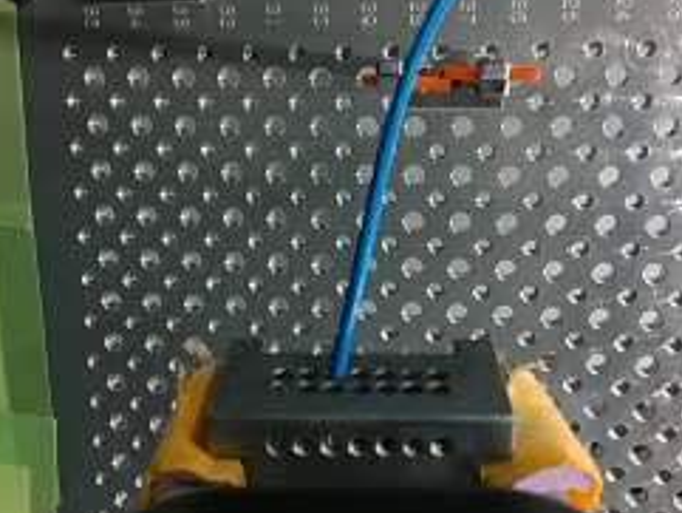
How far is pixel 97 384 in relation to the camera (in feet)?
1.328

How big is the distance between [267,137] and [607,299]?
0.160m

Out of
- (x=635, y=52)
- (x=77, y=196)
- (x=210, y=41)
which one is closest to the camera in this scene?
(x=635, y=52)

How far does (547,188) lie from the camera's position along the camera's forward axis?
35.4 centimetres

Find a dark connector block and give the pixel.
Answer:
(360, 412)

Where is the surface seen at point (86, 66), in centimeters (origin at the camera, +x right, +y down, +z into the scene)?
(-11.1, -8.2, 37.5)

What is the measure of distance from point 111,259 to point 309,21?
0.457 ft

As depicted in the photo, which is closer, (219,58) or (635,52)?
(635,52)

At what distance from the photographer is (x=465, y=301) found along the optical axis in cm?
36.9

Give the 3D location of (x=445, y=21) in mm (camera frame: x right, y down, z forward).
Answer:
(42, -95, 348)

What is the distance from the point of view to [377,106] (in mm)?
358

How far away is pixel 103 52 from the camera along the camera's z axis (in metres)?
0.372

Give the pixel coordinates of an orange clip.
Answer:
[457, 77]

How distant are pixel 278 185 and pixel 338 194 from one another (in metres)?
0.026

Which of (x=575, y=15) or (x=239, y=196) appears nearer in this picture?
(x=575, y=15)

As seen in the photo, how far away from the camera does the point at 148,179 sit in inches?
14.98

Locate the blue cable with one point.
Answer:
[380, 205]

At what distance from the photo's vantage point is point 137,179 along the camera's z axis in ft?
1.252

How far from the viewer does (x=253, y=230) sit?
0.378m

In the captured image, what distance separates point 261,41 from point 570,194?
144mm
